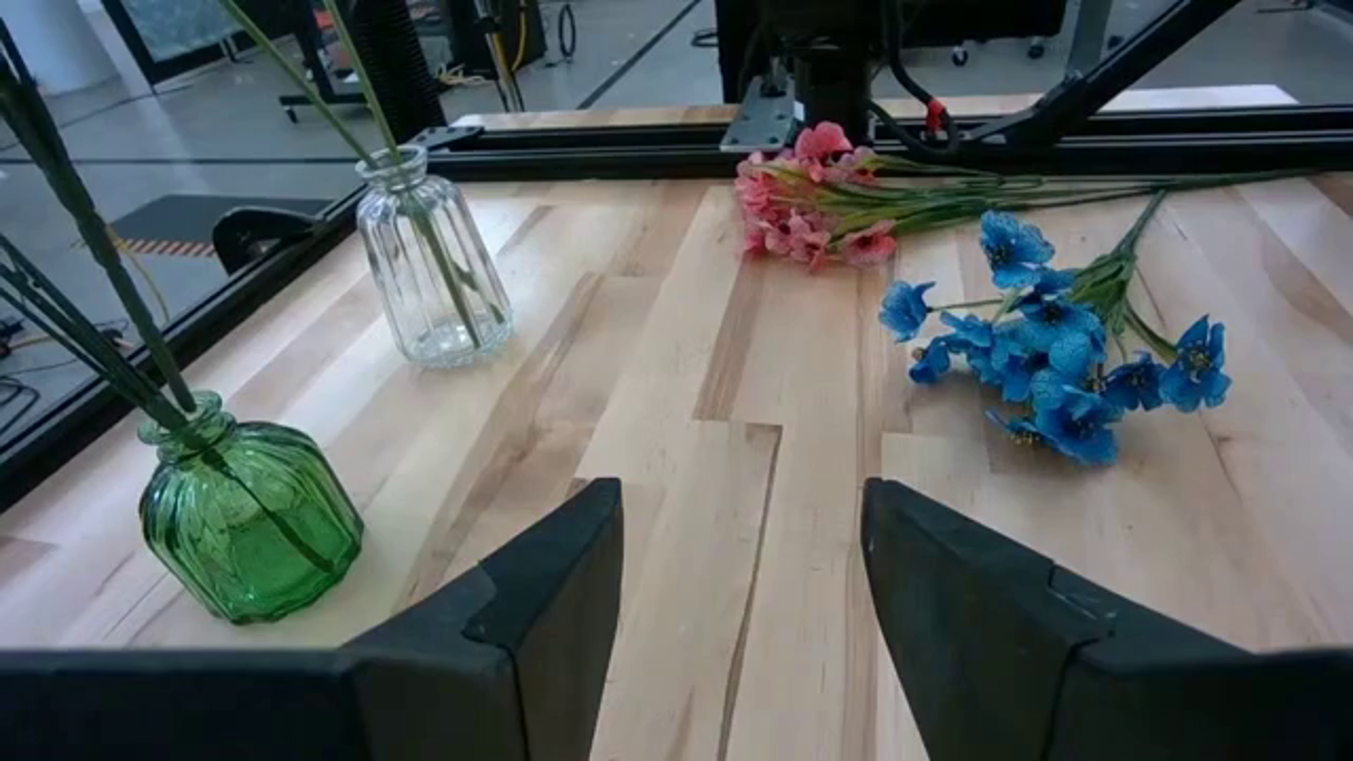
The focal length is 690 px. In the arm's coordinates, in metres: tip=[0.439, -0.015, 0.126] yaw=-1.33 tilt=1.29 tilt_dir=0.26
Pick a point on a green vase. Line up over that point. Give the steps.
Green vase: at (250, 521)
Going straight down, the gripper lands: below the picture
Offset right in the picture ≈ -0.173 m
Offset up in the picture ≈ 0.090 m
Picture right, in the arm's axes = (cos(yaw), sin(yaw)) = (cos(-1.33), sin(-1.33)) = (0.238, -0.971)
Picture up, in the arm's axes = (-sin(yaw), cos(yaw)) = (0.971, 0.238)
Move = offset right * picture right + offset up * picture up = -0.173 * (0.238, -0.971) + 0.090 * (0.971, 0.238) = (0.046, 0.189) m
Target = tip + move = (0.439, -0.015) + (0.046, 0.189) = (0.485, 0.174) m
Length of the move = sqrt(0.046^2 + 0.189^2) = 0.195 m
Already lined up (within 0.02 m)? 0.195 >= 0.02, so no
